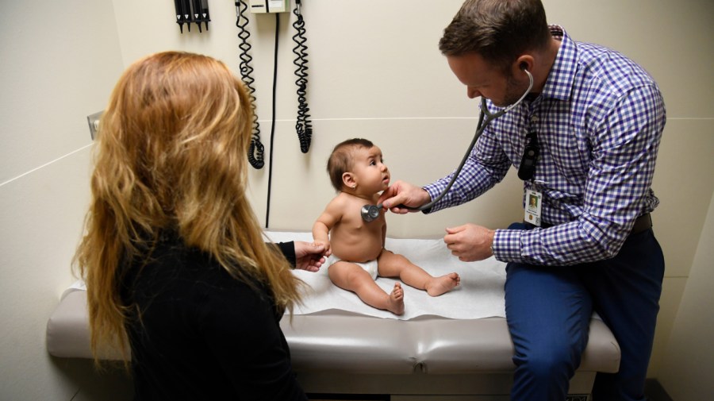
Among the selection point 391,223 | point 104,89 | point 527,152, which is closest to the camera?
point 527,152

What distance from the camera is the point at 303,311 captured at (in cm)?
132

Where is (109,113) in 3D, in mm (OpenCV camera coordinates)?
(-409, -144, 779)

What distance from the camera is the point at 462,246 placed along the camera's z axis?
4.21ft

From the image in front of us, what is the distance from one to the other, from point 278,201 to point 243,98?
103cm

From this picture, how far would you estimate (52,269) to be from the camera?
1.30m

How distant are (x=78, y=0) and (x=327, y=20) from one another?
29.9 inches

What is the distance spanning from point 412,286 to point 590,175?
1.99 feet

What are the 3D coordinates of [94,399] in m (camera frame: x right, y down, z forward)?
(-0.79, 0.59, 1.41)

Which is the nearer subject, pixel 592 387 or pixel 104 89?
pixel 592 387

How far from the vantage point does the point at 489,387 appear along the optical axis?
4.23 feet

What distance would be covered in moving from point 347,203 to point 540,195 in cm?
58

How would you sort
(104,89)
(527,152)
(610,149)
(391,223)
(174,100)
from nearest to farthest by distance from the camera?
(174,100), (610,149), (527,152), (104,89), (391,223)

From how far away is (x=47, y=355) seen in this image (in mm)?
1247

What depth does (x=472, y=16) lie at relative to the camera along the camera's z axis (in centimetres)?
110

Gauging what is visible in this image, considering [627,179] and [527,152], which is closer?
[627,179]

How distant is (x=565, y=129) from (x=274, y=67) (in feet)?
3.24

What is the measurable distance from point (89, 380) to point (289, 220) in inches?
33.4

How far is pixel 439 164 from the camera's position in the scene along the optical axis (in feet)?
5.75

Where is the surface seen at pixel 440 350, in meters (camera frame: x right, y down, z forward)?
(0.21, 0.37, 1.18)

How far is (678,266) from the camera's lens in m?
1.82

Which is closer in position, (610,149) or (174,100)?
(174,100)

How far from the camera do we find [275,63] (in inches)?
65.2
